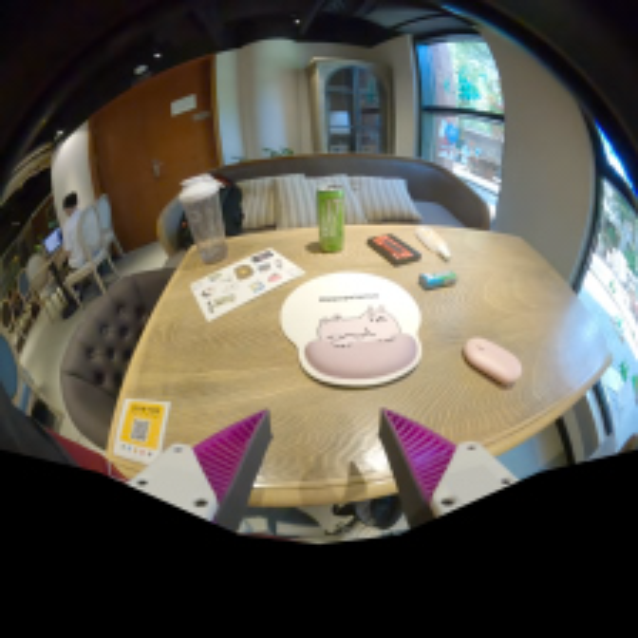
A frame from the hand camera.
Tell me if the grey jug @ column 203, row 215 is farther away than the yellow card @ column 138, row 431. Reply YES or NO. YES
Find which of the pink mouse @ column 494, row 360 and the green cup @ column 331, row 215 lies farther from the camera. green cup
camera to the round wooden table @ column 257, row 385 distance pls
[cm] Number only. 31.6
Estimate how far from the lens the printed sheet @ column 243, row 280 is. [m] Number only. 0.492
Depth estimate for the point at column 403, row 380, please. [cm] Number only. 31.1
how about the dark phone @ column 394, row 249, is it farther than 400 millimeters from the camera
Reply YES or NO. YES
